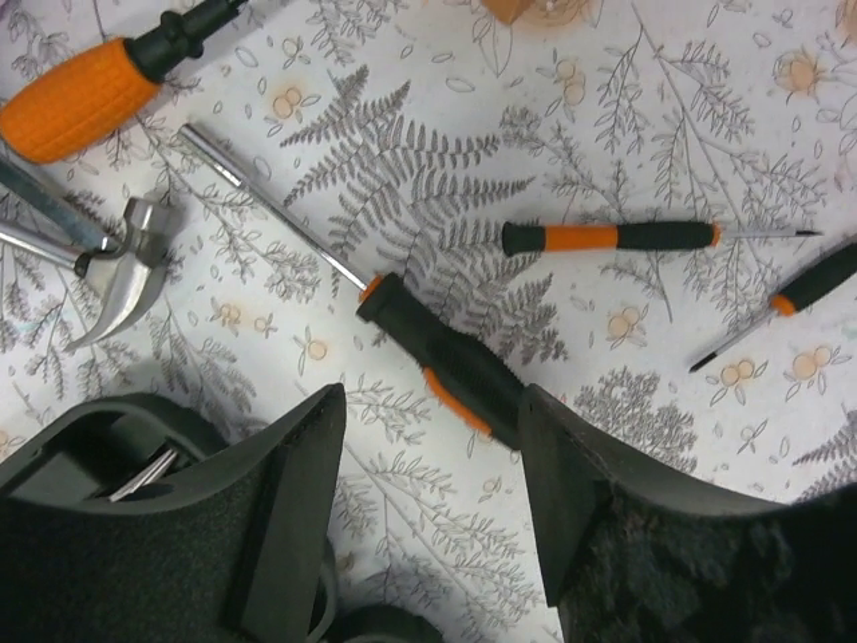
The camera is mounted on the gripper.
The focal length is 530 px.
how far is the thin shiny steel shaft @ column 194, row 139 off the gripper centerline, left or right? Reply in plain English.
The sideways correction needed to align the end effector with the thin shiny steel shaft @ column 194, row 139 is 10.0cm to the left.
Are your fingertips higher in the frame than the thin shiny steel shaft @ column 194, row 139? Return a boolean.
False.
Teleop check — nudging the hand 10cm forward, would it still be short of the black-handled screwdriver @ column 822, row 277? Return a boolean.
False
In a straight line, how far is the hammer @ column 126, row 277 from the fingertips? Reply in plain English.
Right now, the hammer @ column 126, row 277 is 14.5cm from the gripper tips.
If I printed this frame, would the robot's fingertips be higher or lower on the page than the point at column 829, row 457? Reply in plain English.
The robot's fingertips are higher in the frame.
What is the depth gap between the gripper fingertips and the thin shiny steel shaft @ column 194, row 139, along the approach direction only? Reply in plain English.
In the gripper's forward direction, the gap from the tips to the thin shiny steel shaft @ column 194, row 139 measures 11.9cm.
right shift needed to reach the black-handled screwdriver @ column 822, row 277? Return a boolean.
True
